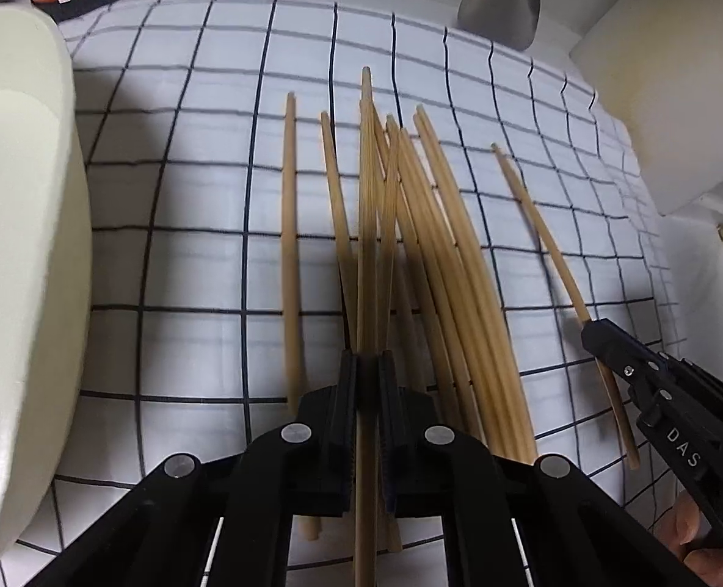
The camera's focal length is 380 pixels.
| viewer distance to the white checked cloth near x=183, y=165 | 17.2 centimeters |
| estimated depth of the metal spatula near x=500, y=2 | 24.9 centimeters |
| distance the white checked cloth near x=183, y=165 to the surface at x=68, y=306 | 10.8 centimeters |
| distance camera to the surface at x=590, y=155 | 30.5 centimeters |
